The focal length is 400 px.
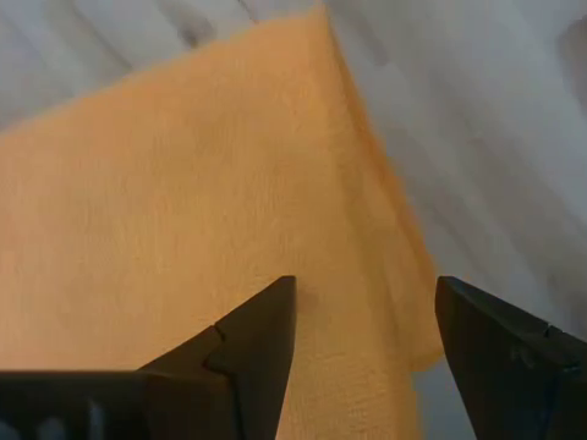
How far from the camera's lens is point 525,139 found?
133mm

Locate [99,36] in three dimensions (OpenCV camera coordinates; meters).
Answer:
(-0.065, -0.063, 0.141)

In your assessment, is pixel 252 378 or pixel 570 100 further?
pixel 570 100

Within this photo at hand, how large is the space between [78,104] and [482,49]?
138mm

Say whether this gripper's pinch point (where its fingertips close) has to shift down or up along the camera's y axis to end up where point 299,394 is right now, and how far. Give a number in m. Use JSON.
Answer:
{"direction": "down", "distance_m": 0.042}

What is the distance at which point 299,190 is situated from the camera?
13.3cm

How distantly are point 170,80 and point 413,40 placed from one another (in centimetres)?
8.2

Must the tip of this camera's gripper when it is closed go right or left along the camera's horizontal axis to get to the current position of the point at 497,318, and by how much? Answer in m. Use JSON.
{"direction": "right", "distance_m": 0.019}

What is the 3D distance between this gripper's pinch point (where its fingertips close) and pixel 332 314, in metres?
0.032

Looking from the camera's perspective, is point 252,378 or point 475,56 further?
point 475,56

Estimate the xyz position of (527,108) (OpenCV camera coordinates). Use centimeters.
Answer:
(8.1, -3.9, 13.1)

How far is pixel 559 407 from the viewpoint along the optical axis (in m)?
0.055

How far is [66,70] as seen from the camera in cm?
14.4

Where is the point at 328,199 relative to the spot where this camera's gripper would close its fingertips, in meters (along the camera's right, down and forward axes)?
(-0.008, -0.026, 0.024)

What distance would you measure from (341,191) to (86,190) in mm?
85

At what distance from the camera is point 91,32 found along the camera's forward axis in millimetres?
141

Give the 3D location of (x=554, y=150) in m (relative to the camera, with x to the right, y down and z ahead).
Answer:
(0.092, -0.024, 0.132)

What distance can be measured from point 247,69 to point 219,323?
0.087 metres

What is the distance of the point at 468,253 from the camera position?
0.141 meters

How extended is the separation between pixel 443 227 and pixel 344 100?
0.188 feet

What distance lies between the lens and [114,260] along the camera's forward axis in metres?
0.141

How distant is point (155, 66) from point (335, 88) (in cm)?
6.2

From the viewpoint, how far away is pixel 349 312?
135 millimetres

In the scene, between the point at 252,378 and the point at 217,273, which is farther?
the point at 217,273

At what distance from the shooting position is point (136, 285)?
14.1 cm
